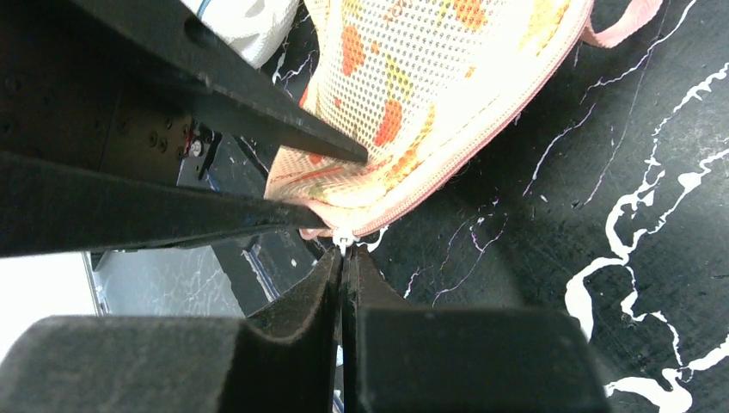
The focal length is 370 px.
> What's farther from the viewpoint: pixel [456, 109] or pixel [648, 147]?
pixel [648, 147]
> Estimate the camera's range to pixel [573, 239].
18.1cm
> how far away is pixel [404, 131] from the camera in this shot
14.6cm
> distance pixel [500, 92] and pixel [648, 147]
9.6cm
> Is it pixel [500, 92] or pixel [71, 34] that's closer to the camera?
pixel [71, 34]
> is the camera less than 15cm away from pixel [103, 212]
yes
